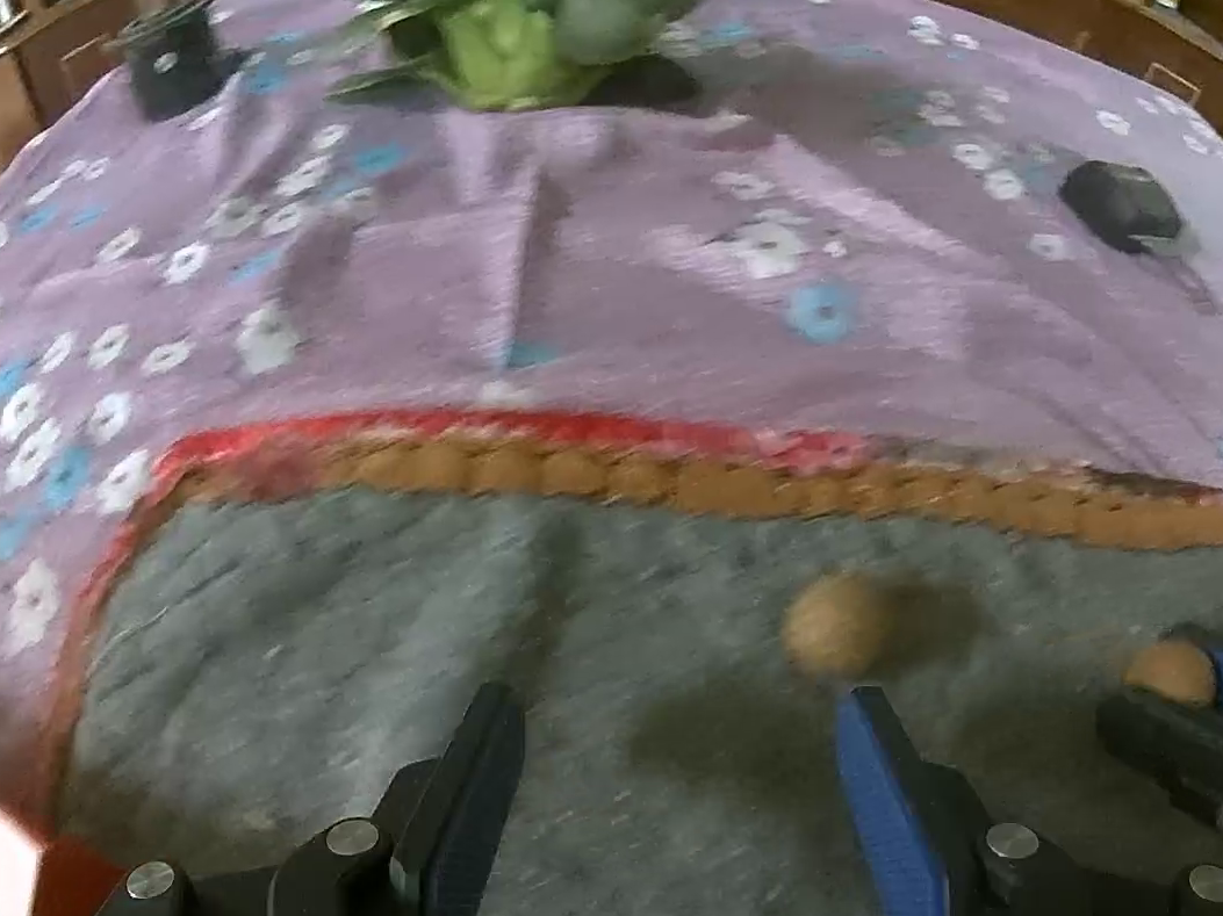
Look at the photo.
**Relative to where the purple flowered cloth at (x=850, y=243) is, is the small round brown fruit at (x=837, y=626) closer to the lens or farther from it?**
closer

**Which way does the small round brown fruit at (x=837, y=626) need to move, left or right, to be horizontally centred in the photo?**
left

**Which vertical direction in the frame gets the small round brown fruit at (x=837, y=626) over to the purple flowered cloth at (x=850, y=243)?**
up

**Is the width of the small round brown fruit at (x=837, y=626) over 10 mm? Write 1 for yes and 0 for no.**
1

